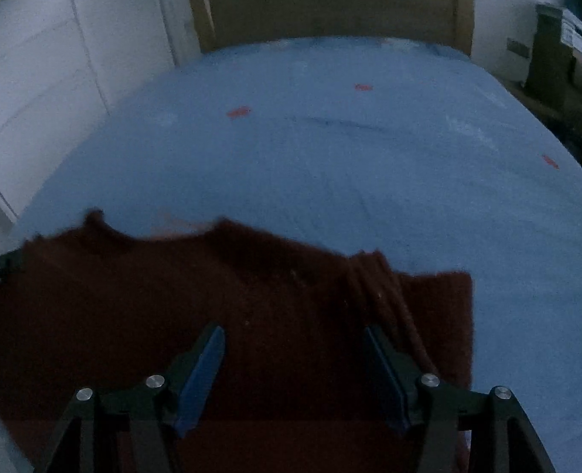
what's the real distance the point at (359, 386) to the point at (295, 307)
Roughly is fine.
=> It's about 0.05 m.
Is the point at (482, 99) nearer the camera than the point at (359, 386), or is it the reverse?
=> It's the point at (359, 386).
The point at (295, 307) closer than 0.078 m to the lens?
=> No.
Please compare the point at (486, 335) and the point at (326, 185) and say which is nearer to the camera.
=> It's the point at (486, 335).
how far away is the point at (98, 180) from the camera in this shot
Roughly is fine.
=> About 0.33 m from the camera.
